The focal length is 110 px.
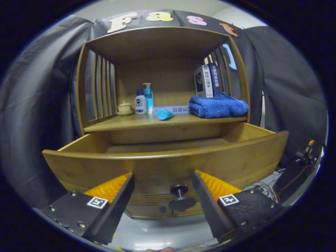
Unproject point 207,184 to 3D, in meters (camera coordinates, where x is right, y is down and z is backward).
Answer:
(0.042, 0.070, -0.101)

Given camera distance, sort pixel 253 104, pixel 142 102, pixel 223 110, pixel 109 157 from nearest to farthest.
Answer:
pixel 109 157, pixel 223 110, pixel 142 102, pixel 253 104

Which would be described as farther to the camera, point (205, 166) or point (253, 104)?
point (253, 104)

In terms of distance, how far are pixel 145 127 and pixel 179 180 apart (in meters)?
0.19

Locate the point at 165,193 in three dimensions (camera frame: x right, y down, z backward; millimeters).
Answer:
(-3, 114, -142)

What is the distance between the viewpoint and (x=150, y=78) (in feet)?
1.91

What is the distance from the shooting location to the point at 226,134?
410mm

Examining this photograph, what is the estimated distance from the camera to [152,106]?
0.56 m

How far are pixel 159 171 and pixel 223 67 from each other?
50.1cm

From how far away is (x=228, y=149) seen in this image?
134mm

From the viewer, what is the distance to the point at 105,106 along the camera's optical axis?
46.0 centimetres

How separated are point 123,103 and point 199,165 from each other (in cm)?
51.8

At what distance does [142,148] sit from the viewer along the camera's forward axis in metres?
0.40

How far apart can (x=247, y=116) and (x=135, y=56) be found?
587mm

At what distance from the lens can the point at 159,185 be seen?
13.8cm

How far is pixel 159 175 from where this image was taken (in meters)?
0.13

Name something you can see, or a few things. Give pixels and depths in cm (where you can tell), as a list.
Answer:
- folded blue towel (218,106): 28.9 cm
- blue pump bottle (148,96): 53.8 cm
- countertop (133,122)
- light blue tube (164,114): 30.8 cm
- small lidded cup (124,108): 51.9 cm

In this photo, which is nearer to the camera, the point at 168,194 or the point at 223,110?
the point at 168,194
